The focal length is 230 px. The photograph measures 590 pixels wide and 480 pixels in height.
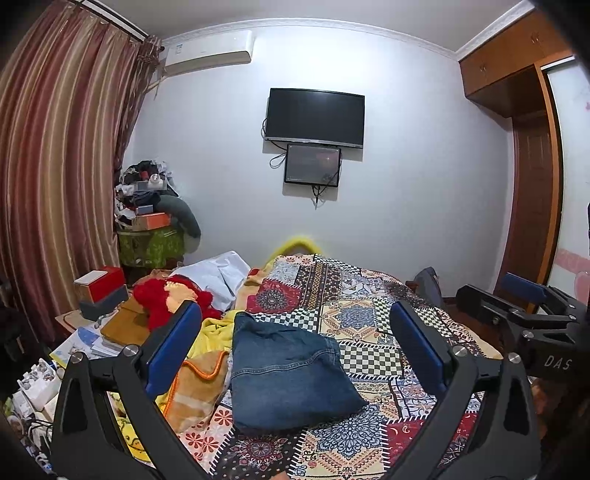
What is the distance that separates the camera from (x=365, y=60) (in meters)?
1.422

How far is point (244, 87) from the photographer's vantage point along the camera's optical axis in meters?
1.551

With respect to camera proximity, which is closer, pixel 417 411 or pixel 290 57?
pixel 417 411

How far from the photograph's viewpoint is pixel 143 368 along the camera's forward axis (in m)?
0.061

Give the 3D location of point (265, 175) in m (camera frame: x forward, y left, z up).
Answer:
(1.709, 0.233, 0.483)

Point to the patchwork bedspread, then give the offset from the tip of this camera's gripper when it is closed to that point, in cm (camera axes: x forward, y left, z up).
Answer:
(372, 325), offset (46.7, -22.5, -21.9)

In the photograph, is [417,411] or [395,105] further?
[395,105]

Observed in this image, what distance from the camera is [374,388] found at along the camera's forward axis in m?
0.392

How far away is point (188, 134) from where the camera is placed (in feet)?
5.449

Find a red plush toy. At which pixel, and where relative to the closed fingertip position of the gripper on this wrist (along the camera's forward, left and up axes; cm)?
[162,299], offset (49.1, 42.6, -16.4)

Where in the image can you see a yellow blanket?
[218, 332]

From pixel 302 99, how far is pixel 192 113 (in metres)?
0.963

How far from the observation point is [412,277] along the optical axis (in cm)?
180.8

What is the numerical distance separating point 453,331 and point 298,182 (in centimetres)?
138.3

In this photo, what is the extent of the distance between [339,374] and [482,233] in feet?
7.205

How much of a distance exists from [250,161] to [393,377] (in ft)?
5.496

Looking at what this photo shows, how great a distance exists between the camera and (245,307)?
29.69 inches

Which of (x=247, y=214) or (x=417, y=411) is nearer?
(x=417, y=411)

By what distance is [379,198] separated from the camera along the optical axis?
168.4 centimetres

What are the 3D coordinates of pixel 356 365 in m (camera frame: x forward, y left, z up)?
(0.468, -0.147, -0.306)
